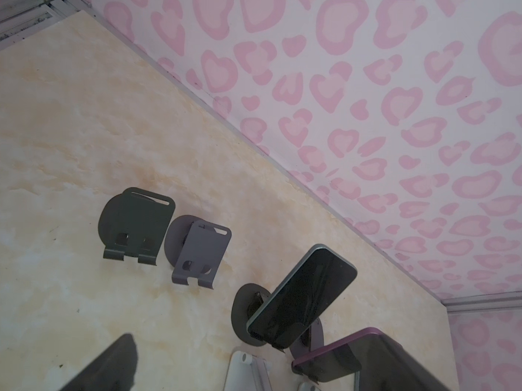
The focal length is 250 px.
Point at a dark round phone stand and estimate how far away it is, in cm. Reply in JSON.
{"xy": [252, 294], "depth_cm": 39.6}
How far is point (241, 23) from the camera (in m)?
0.396
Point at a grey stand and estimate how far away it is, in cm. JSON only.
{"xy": [195, 238], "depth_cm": 32.0}
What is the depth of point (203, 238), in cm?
32.4
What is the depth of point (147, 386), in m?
0.281
